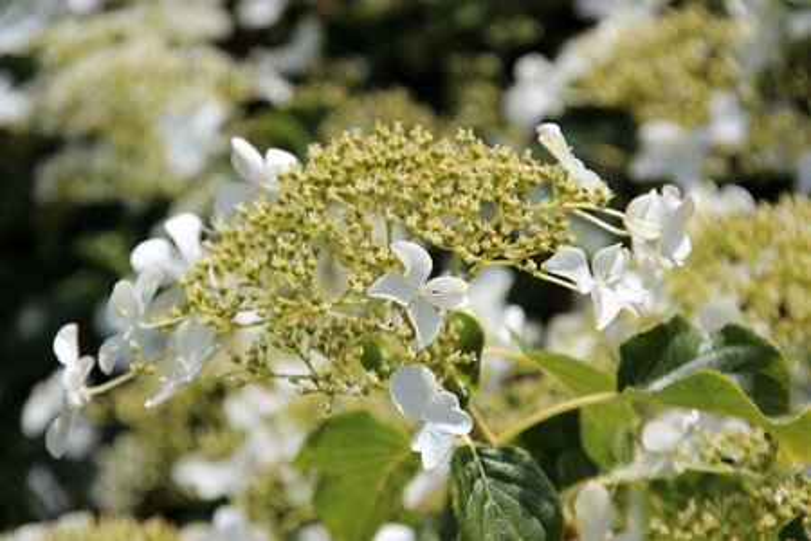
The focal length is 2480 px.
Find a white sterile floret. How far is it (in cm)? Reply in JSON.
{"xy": [69, 386], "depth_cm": 72.0}
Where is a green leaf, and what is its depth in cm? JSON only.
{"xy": [707, 354], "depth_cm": 72.1}
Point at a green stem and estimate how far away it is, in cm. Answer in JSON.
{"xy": [550, 413], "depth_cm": 73.1}
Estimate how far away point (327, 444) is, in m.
0.746
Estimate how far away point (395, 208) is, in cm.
66.6
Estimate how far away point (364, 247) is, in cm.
65.7
